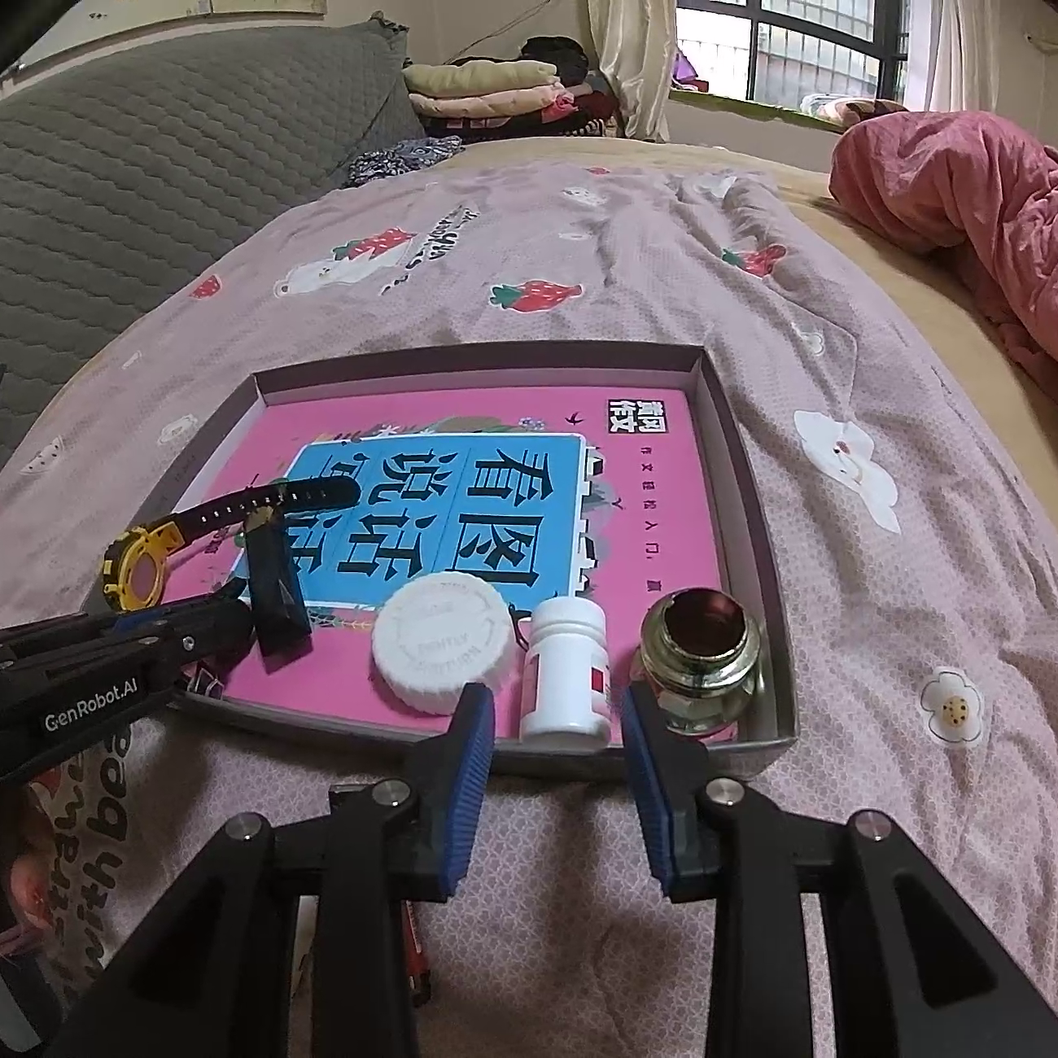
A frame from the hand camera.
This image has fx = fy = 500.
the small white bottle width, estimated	2.5 centimetres
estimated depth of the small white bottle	14.1 centimetres
